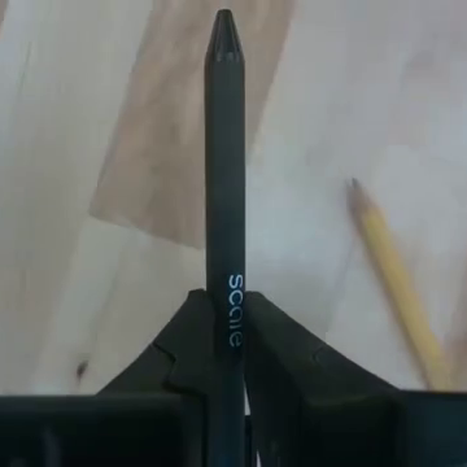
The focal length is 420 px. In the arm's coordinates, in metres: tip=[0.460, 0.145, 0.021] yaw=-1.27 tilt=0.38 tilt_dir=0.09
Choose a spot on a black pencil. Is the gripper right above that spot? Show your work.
Black pencil: at (225, 56)
Where the gripper would land: (205, 294)
Gap right in the picture: about -0.001 m
Gap up in the picture: about 0.061 m
Picture right, in the arm's axes = (cos(yaw), sin(yaw)) = (cos(-1.27), sin(-1.27)) = (0.296, -0.955)
Picture up, in the arm's axes = (-sin(yaw), cos(yaw)) = (0.955, 0.296)
Move = gap right * picture right + gap up * picture up = -0.001 * (0.296, -0.955) + 0.061 * (0.955, 0.296) = (0.058, 0.019) m
Goal = tip + move = (0.460, 0.145) + (0.058, 0.019) = (0.518, 0.164) m
Distance to move = sqrt(0.058^2 + 0.019^2) = 0.061 m
Lined up (within 0.02 m)? 0.061 >= 0.02, so no
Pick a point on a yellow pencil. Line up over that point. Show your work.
Yellow pencil: at (395, 276)
Where the gripper would land: (205, 294)
Gap right in the picture: about 0.068 m
Gap up in the picture: about 0.005 m
Picture right, in the arm's axes = (cos(yaw), sin(yaw)) = (cos(-1.27), sin(-1.27)) = (0.296, -0.955)
Picture up, in the arm's axes = (-sin(yaw), cos(yaw)) = (0.955, 0.296)
Move = gap right * picture right + gap up * picture up = 0.068 * (0.296, -0.955) + 0.005 * (0.955, 0.296) = (0.025, -0.063) m
Goal = tip + move = (0.460, 0.145) + (0.025, -0.063) = (0.485, 0.082) m
Distance to move = sqrt(0.025^2 + (-0.063)^2) = 0.068 m
Lined up already (within 0.02 m)? 0.068 >= 0.02, so no
